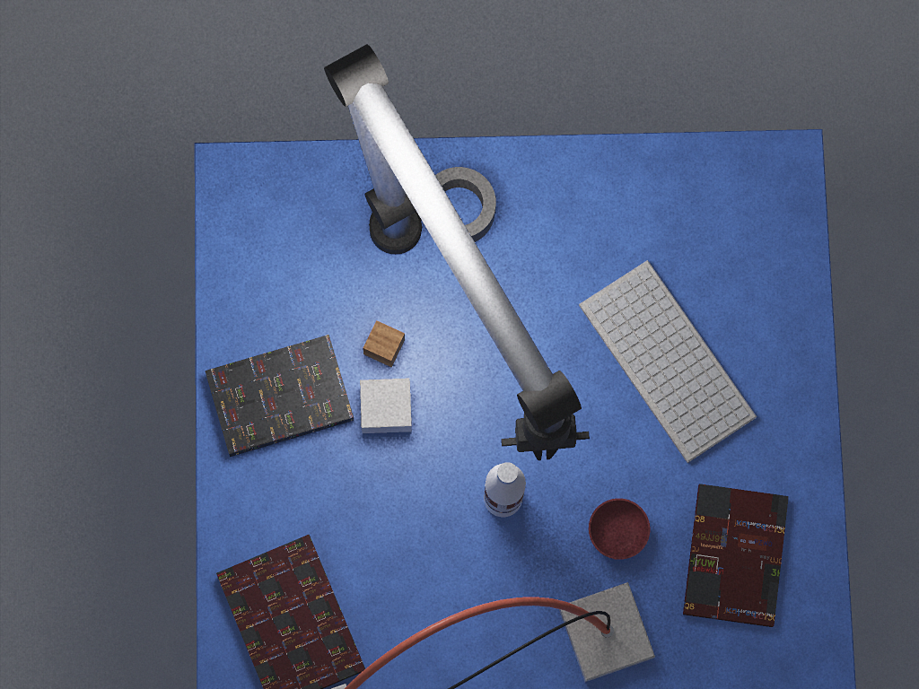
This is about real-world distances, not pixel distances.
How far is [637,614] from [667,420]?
30.8 centimetres

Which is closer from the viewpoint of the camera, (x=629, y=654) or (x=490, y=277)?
(x=490, y=277)

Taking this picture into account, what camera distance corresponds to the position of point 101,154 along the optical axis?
4.842 m

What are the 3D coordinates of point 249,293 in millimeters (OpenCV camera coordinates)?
(-331, -80, 4024)

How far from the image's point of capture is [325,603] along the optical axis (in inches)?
153.53

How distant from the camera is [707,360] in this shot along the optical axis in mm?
3992

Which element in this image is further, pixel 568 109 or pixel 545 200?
pixel 568 109

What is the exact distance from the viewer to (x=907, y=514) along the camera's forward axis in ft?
15.453

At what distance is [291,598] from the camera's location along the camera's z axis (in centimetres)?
390.0

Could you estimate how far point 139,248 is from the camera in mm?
4803

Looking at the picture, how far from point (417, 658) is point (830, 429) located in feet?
2.407

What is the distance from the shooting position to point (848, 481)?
15.493ft

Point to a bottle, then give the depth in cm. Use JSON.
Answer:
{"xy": [504, 490], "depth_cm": 378.4}

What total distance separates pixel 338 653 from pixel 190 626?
2.707 feet

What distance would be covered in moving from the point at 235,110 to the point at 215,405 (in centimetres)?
105.4

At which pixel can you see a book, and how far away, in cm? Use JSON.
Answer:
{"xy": [291, 618], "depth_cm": 389.4}

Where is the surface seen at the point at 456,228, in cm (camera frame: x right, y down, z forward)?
(-0.4, -16.1, 355.5)

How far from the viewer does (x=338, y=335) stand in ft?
13.159
